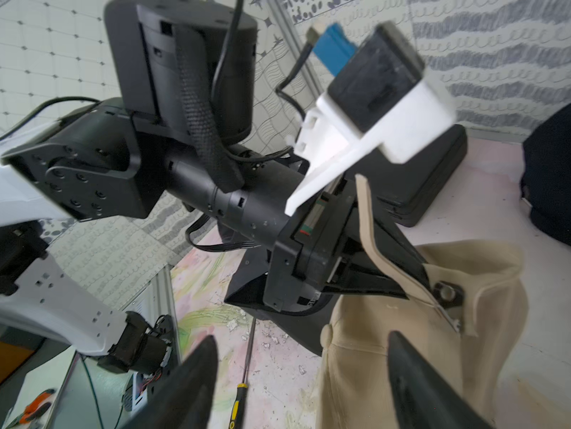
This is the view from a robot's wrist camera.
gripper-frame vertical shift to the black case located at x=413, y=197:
Down: 7cm.
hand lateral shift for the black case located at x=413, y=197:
Right: 18cm.
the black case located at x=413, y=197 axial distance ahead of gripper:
29cm.
